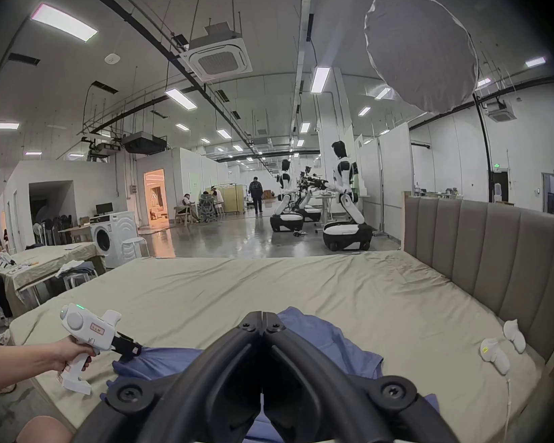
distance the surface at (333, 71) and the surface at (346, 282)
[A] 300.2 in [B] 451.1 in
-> [A]
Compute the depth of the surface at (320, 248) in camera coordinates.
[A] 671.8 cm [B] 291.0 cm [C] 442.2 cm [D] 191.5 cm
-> [B]
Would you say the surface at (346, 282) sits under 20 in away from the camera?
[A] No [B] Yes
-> [A]
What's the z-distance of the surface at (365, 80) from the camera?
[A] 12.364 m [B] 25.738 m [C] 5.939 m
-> [C]
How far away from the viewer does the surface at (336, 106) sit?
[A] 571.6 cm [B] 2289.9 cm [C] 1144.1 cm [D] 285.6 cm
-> [A]
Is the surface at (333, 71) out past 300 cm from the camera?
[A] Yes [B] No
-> [A]
